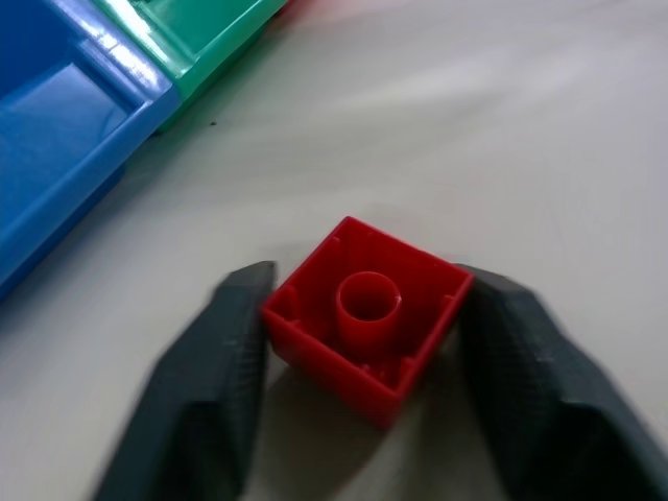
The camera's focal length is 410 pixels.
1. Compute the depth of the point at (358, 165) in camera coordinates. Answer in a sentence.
It's 5.9 inches away.
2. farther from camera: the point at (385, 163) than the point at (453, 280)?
yes
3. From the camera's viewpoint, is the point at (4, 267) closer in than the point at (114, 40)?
yes
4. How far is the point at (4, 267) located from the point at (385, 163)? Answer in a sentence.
It comes to 4.5 inches.
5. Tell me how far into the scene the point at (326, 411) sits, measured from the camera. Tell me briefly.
3.5 inches.
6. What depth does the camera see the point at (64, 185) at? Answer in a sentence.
That's 4.2 inches.
